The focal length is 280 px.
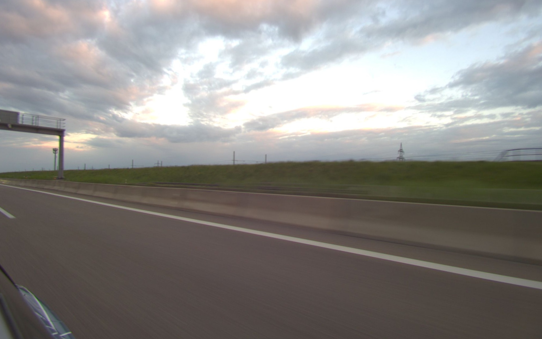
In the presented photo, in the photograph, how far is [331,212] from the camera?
7.03m

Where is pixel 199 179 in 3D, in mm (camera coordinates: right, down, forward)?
(-12359, 1665, 48577)

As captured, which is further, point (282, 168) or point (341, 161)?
point (282, 168)

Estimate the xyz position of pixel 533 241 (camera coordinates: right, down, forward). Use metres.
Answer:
(4.26, 1.14, 4.66)

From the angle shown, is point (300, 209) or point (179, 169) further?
point (179, 169)

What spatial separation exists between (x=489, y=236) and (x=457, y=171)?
24.0 m

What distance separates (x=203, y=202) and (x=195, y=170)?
1775 inches

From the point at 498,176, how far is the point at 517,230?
911 inches

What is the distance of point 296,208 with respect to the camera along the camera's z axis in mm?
7802

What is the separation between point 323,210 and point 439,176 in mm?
22935

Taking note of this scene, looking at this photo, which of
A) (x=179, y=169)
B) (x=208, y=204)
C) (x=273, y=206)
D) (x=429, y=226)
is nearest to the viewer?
(x=429, y=226)

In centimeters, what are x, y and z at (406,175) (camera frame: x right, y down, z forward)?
(1319, 52, 2773)

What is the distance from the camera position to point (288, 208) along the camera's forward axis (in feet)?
26.1

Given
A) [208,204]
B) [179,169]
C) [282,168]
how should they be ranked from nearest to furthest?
1. [208,204]
2. [282,168]
3. [179,169]

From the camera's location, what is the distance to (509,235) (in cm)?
490

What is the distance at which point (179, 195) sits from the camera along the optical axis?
38.2 ft

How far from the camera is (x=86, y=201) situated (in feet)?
50.9

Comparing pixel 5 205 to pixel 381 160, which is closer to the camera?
pixel 5 205

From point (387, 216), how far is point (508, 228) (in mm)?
2005

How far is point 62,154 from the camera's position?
91.3 feet

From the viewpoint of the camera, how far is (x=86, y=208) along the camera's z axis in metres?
12.4

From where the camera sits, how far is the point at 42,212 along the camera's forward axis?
437 inches

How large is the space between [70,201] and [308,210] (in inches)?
558
